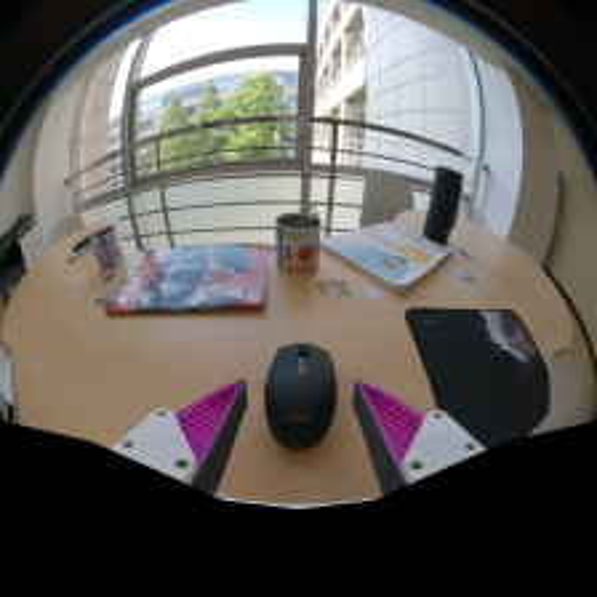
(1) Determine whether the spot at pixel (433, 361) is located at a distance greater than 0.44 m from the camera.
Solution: nope
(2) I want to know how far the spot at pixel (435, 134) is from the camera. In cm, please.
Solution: about 176.0 cm
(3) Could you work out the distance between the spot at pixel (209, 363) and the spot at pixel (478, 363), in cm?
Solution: about 34.1 cm
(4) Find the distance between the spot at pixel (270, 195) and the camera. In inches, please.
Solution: about 61.7 in
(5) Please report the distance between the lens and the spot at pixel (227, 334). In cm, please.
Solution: about 27.5 cm
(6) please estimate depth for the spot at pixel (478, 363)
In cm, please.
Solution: about 23.2 cm
